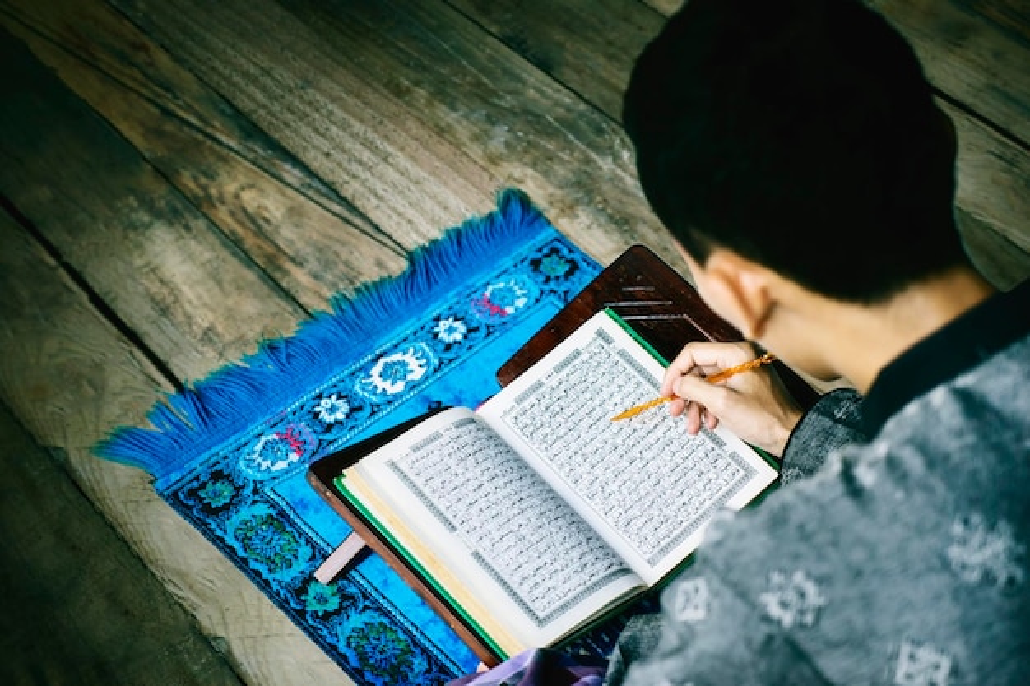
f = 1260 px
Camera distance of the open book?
3.7 feet
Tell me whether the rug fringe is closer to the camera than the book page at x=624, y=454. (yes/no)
No
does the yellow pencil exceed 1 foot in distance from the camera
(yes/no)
Yes
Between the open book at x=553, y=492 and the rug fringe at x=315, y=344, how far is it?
1.5 feet
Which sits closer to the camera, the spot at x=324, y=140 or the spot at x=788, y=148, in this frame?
The spot at x=788, y=148
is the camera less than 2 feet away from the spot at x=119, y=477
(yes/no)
No
